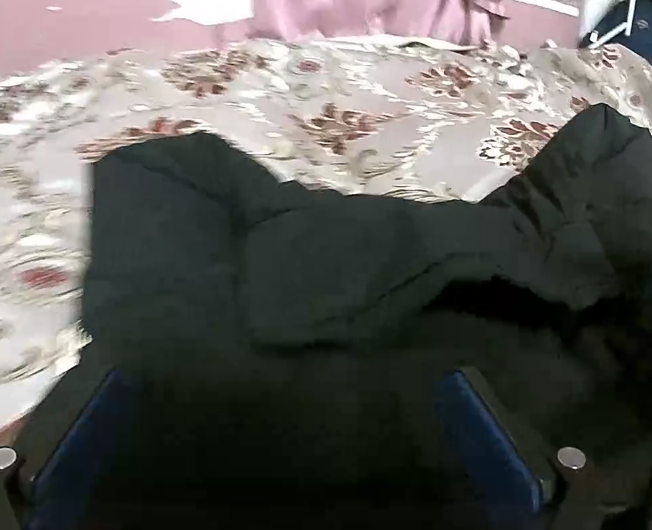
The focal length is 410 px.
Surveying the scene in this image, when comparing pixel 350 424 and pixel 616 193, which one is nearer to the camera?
pixel 350 424

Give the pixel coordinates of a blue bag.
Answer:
(636, 25)

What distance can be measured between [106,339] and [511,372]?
7.87 inches

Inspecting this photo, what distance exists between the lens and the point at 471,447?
3.75 inches

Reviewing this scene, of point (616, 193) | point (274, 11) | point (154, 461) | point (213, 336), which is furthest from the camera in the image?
point (274, 11)

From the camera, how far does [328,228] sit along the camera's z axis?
9.76 inches

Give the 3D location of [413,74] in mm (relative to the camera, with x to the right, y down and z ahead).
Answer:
(184, -382, 761)

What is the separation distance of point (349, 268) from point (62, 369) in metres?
0.171

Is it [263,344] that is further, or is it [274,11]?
[274,11]

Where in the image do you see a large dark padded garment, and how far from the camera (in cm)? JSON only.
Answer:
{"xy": [293, 227], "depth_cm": 25.0}

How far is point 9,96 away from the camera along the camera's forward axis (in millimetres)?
638

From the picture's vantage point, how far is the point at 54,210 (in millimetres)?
304

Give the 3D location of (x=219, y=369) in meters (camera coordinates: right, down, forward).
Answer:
(-0.048, 0.048, 0.179)

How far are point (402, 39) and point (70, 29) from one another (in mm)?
885

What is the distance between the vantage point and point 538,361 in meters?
0.187

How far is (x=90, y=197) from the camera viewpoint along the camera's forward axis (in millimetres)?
273

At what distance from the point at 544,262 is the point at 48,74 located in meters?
0.936

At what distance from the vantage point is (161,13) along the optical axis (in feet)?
2.829

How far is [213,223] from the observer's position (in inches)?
10.24
